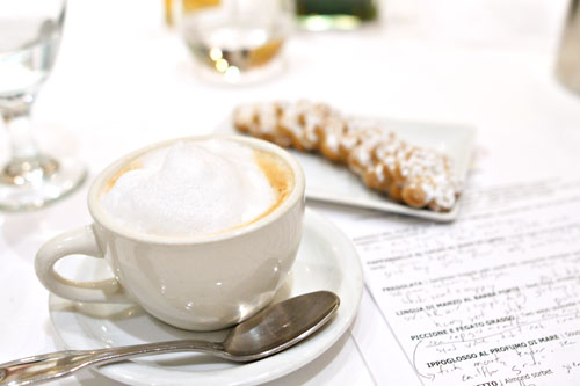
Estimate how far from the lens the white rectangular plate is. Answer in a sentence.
The depth of the white rectangular plate is 21.1 inches.
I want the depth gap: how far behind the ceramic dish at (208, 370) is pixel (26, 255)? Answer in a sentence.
The depth gap between the ceramic dish at (208, 370) and the farther pixel (26, 255) is 4.4 inches.
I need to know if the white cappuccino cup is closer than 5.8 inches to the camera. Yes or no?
No
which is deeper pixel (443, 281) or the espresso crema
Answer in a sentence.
Of pixel (443, 281) and the espresso crema, the more distant from the viewpoint is pixel (443, 281).
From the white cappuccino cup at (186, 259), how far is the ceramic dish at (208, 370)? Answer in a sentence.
The straight-line distance between the white cappuccino cup at (186, 259) and the ceramic dish at (208, 370) is 2.1 inches.
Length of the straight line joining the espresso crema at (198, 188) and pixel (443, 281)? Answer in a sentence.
The vector from the espresso crema at (198, 188) to pixel (443, 281) has a length of 6.1 inches.
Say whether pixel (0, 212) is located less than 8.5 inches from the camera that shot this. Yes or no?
No
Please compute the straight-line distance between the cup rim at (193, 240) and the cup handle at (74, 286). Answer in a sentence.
The cup rim at (193, 240) and the cup handle at (74, 286) sit about 3.0 inches from each other.
